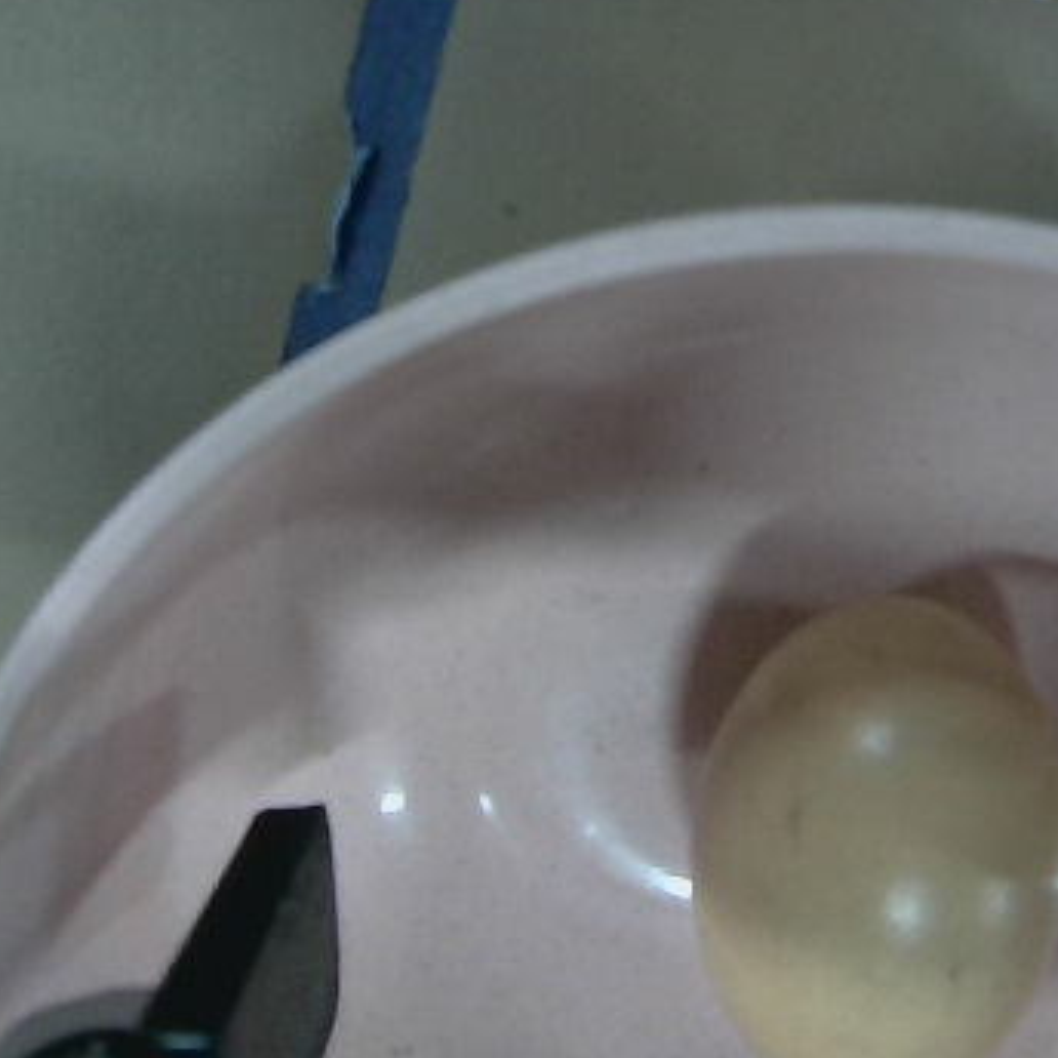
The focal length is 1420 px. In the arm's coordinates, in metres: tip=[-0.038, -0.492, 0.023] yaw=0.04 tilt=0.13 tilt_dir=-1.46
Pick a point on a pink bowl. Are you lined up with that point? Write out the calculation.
Pink bowl: at (422, 505)
Where the gripper would land: (758, 838)
Gap right in the image ~ -0.038 m
Gap up in the image ~ 0.037 m
Image right, in the arm's axes = (cos(yaw), sin(yaw)) = (cos(0.04), sin(0.04)) = (0.999, 0.040)
Image up, in the arm's axes = (-sin(yaw), cos(yaw)) = (-0.040, 0.999)
Move = gap right * image right + gap up * image up = -0.038 * (0.999, 0.040) + 0.037 * (-0.040, 0.999) = (-0.039, 0.035) m
Goal = tip + move = (-0.038, -0.492) + (-0.039, 0.035) = (-0.077, -0.457) m
Distance to move = sqrt((-0.039)**2 + 0.035**2) = 0.052 m
Lined up (within 0.02 m)? 0.052 >= 0.02, so no
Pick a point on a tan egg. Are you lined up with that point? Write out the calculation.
Tan egg: at (887, 828)
Where the gripper would land: (758, 838)
Gap right in the image ~ 0.012 m
Gap up in the image ~ 0.009 m
Image right, in the arm's axes = (cos(yaw), sin(yaw)) = (cos(0.04), sin(0.04)) = (0.999, 0.040)
Image up, in the arm's axes = (-sin(yaw), cos(yaw)) = (-0.040, 0.999)
Move = gap right * image right + gap up * image up = 0.012 * (0.999, 0.040) + 0.009 * (-0.040, 0.999) = (0.012, 0.009) m
Goal = tip + move = (-0.038, -0.492) + (0.012, 0.009) = (-0.026, -0.483) m
Distance to move = sqrt(0.012**2 + 0.009**2) = 0.015 m
Lined up (within 0.02 m)? 0.015 < 0.02, so yes
